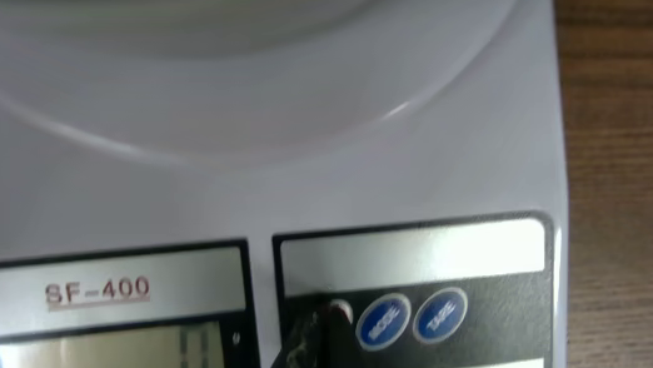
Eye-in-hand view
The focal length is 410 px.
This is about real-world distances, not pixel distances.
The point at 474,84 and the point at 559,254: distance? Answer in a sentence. I get 5 cm.
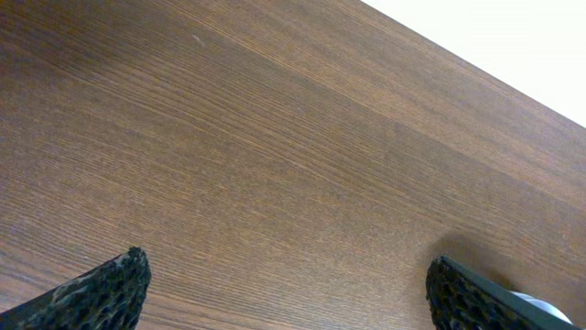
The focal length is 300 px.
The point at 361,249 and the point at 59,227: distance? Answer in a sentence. I get 26 cm.
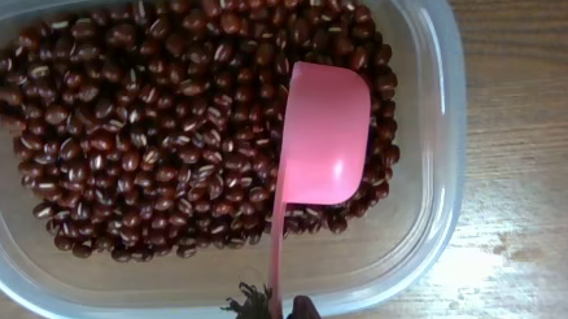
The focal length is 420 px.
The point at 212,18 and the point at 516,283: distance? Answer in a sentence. I get 20 cm.
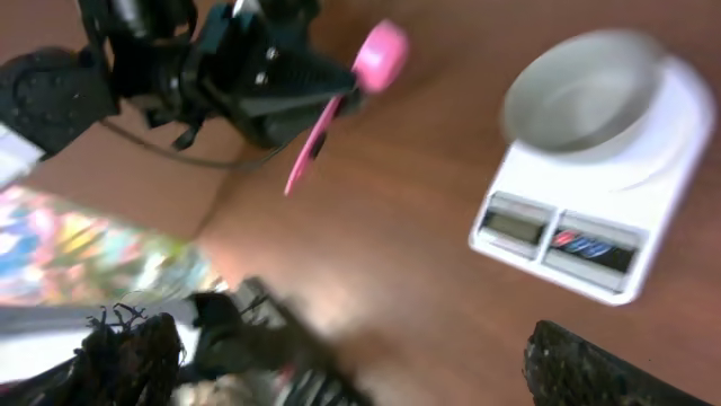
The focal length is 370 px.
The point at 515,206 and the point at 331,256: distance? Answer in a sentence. I get 29 cm.
